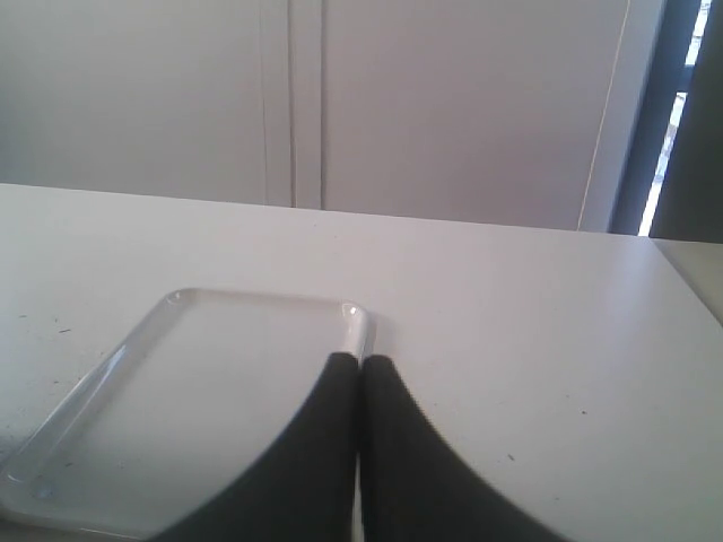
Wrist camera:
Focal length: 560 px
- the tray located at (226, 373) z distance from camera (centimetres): 43.9
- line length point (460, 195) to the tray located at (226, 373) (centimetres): 63.4
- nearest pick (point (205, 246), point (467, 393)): point (467, 393)
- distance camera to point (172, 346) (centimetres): 47.0
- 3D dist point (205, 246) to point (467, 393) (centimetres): 37.0
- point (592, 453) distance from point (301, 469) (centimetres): 35.7
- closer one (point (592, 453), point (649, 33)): point (592, 453)
